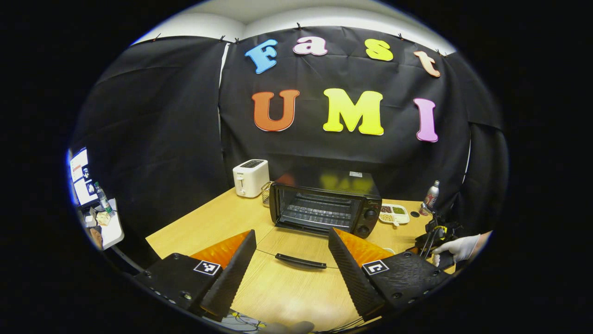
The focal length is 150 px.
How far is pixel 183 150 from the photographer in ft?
2.339

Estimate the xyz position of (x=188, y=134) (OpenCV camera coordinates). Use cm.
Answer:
(-66.4, -25.8, 71.7)

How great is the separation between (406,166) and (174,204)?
1429 millimetres

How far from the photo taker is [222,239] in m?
0.393

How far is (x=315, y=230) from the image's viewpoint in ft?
1.384

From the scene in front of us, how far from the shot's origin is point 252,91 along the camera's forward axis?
0.804m

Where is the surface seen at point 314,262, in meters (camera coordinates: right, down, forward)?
(0.048, 0.258, 0.301)

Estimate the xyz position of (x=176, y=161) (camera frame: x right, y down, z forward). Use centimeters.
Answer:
(-72.4, -7.0, 68.5)

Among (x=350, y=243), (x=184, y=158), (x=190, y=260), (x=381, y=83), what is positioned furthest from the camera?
(x=184, y=158)

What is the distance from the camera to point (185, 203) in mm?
763

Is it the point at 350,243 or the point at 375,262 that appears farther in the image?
the point at 350,243

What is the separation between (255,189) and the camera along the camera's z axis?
0.665 meters

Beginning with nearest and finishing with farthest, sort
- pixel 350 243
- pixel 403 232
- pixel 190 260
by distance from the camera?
pixel 190 260, pixel 350 243, pixel 403 232

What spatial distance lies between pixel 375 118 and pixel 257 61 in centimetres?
87.0

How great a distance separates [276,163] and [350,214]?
57.4 centimetres

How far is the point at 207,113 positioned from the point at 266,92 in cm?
42.1

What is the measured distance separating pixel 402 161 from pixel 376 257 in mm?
809

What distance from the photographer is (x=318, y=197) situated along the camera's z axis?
0.586 m

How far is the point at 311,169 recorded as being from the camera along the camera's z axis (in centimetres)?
56.4

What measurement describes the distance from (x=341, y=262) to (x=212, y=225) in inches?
20.17

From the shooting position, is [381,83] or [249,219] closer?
[249,219]

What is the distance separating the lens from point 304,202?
0.562m

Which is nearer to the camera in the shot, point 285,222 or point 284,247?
point 284,247
